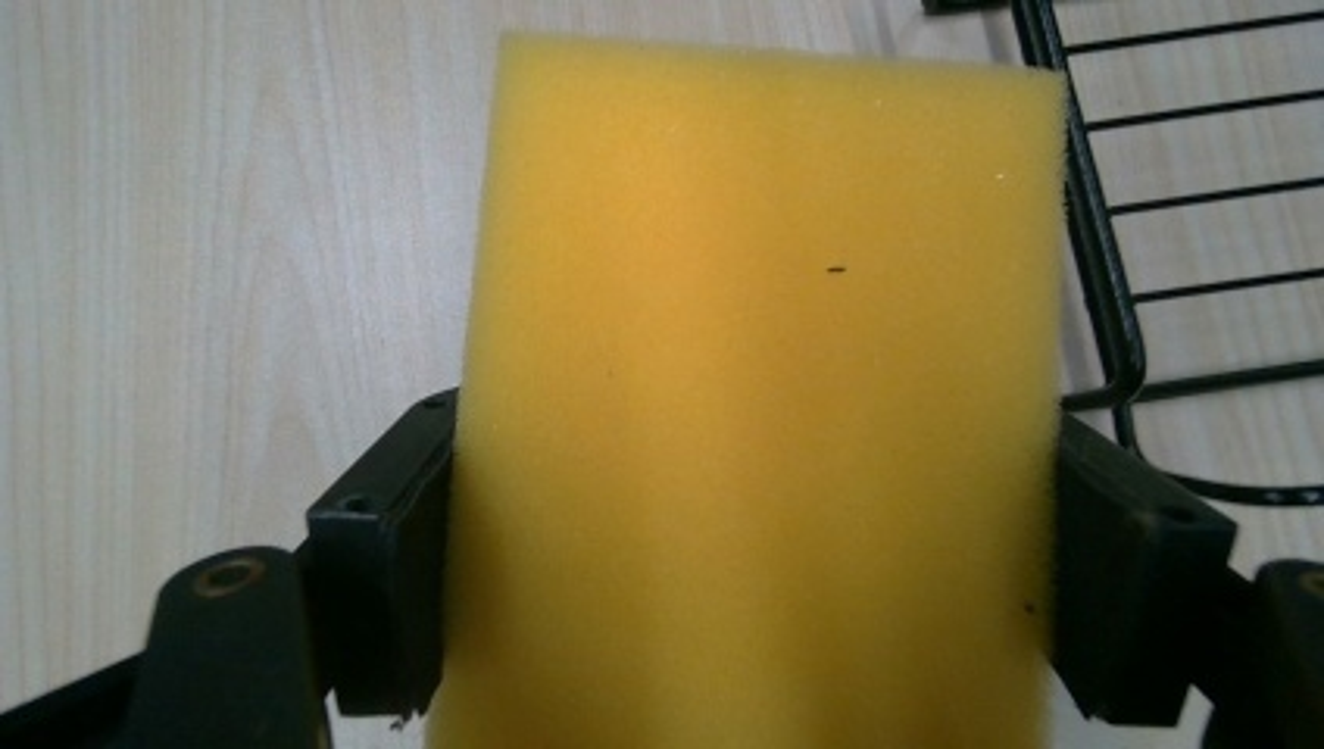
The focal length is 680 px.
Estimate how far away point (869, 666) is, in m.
0.075
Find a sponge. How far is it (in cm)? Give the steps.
Location: (757, 388)
Opposite edges: (464, 391), (1057, 414)
Apparent span = sqrt((1057 - 464)^2 + (414 - 391)^2) = 593 px
Actual span: about 6.8 cm
Depth = focal length * actual span / apparent span = 680 * 6.8 / 593 = 7.8 cm
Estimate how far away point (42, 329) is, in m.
0.161
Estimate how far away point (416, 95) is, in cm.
17.0
